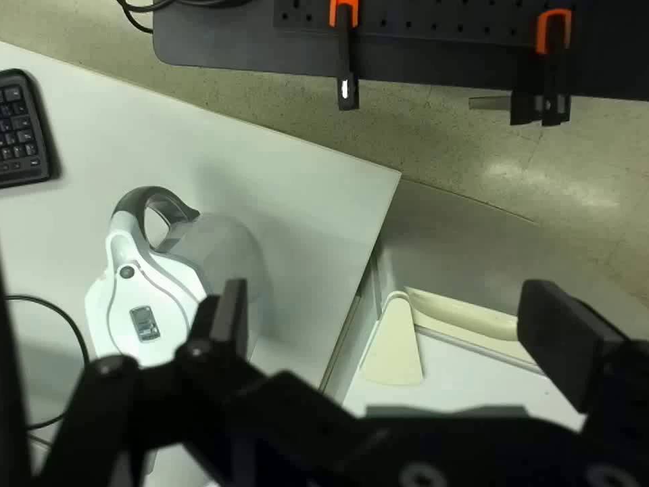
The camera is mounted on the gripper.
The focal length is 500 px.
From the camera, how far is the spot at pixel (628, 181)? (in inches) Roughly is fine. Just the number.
57
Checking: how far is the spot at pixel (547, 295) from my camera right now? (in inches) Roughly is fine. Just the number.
6
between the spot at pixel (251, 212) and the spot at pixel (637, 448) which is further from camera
spot at pixel (251, 212)
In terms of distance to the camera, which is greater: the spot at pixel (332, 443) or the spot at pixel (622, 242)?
spot at pixel (622, 242)
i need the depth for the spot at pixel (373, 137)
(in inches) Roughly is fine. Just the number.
58
